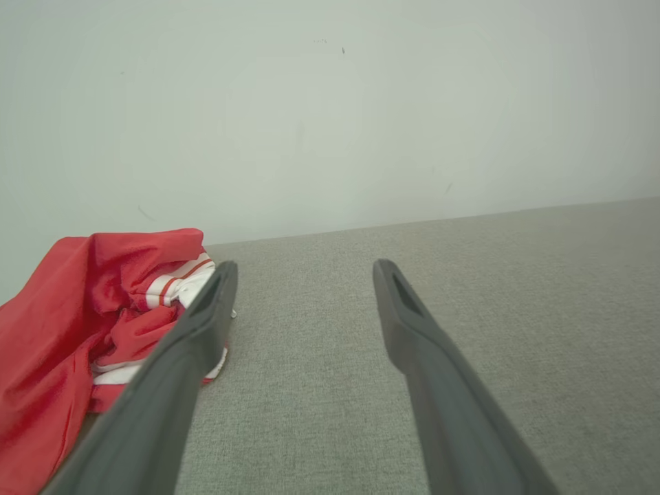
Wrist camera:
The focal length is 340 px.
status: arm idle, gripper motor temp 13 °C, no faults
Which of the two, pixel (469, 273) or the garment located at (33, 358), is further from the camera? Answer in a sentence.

Pixel (469, 273) is deeper.

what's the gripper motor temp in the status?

13 °C

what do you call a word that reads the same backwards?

It's called a palindrome.

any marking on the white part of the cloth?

Yes, it has red stripes.

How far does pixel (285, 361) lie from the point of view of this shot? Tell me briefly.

26.2 cm, roughly.

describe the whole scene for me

A crumpled red piece of fabric with white parts lies on the left of a grey surface, with a plain pale wall behind it. Two dark gripper fingers reach in from the bottom of the frame, and the rest of the surface is empty.

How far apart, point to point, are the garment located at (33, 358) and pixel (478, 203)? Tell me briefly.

Best guess: 70.1 cm.

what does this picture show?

A wrist camera view of two gripper fingers over a grey surface with a bunched-up red and white cloth on the left.

